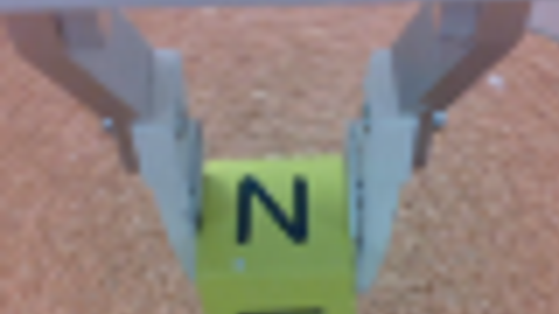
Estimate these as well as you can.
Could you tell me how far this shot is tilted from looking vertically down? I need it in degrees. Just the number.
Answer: 41
